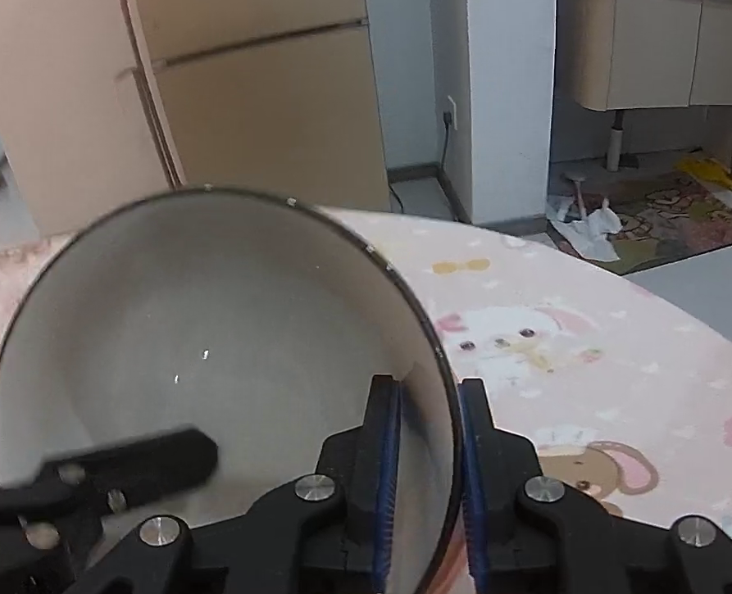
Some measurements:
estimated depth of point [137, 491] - 4.5 in
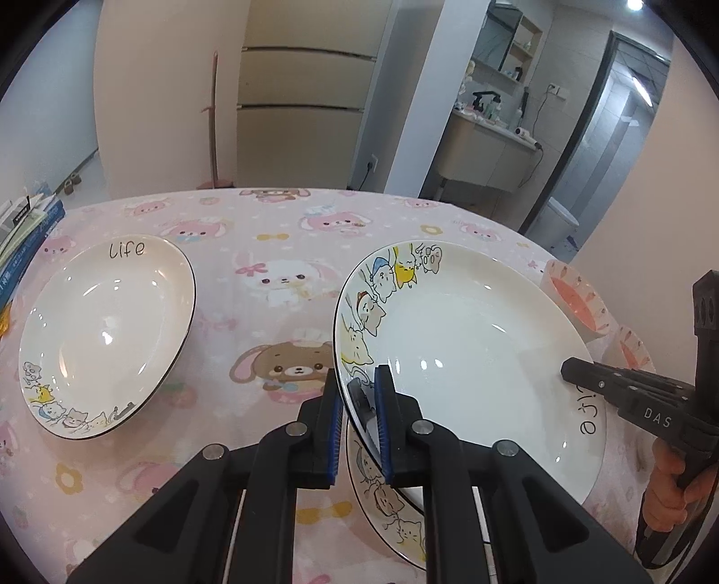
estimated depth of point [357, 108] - 37.1 in
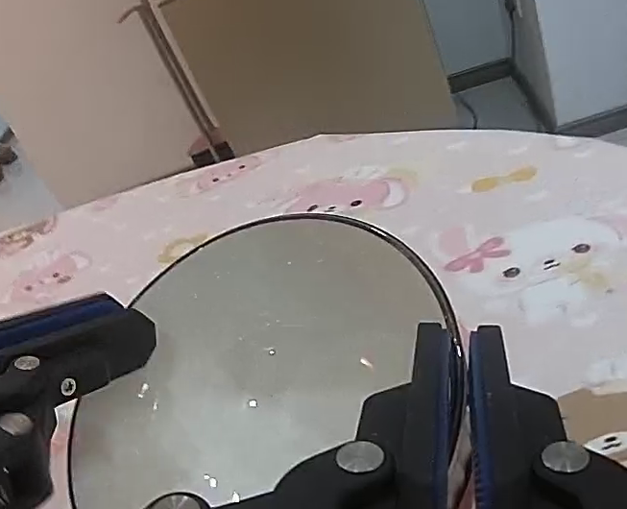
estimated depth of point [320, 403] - 6.2 in
